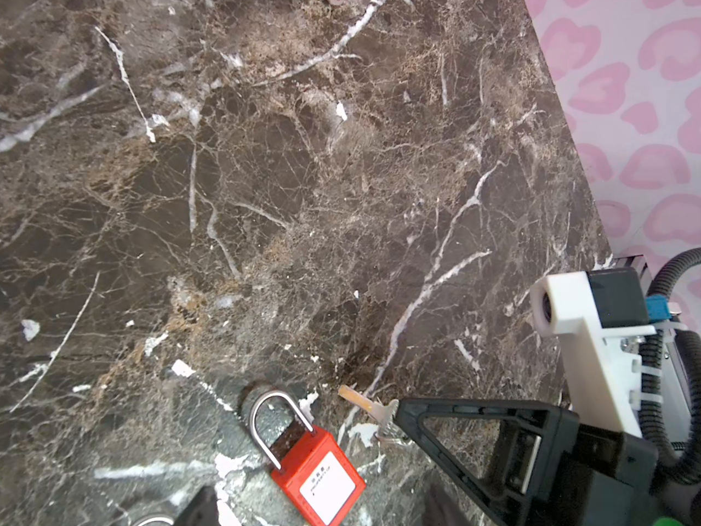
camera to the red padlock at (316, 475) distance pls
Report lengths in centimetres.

Estimated at 21 centimetres.

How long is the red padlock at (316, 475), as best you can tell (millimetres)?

around 84 millimetres

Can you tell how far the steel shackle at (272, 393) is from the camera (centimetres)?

Depth: 21 centimetres.

